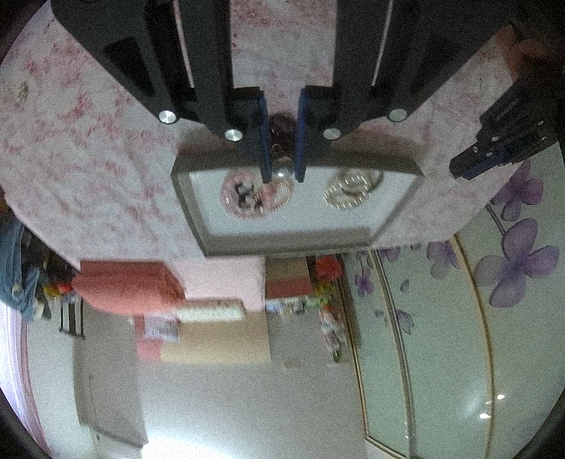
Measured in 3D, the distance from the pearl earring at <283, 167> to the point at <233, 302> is 1.795 m.
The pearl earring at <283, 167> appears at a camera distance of 0.122 m.
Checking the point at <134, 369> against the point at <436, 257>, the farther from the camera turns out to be the point at <134, 369>.
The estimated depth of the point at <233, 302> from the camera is 1.737 m.
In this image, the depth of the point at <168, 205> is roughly 0.290 m.
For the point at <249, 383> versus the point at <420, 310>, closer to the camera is the point at <420, 310>.
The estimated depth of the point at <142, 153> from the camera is 0.205 m.
